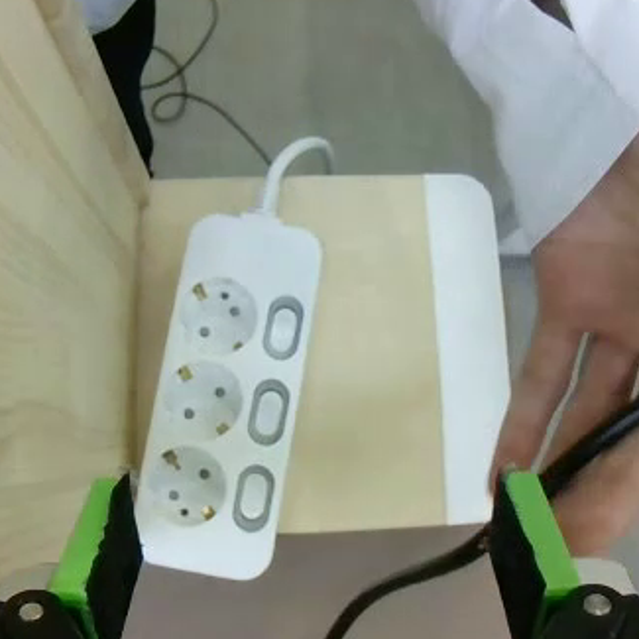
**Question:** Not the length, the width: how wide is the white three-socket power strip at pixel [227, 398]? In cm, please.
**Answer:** 6.9 centimetres

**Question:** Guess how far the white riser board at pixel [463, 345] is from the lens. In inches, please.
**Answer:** 15.0 inches

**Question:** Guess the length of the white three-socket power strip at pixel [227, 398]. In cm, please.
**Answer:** 17.8 centimetres

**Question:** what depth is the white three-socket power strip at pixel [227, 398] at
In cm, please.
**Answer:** 33.6 centimetres

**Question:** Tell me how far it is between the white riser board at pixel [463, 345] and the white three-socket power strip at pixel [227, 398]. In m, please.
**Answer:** 0.134 metres

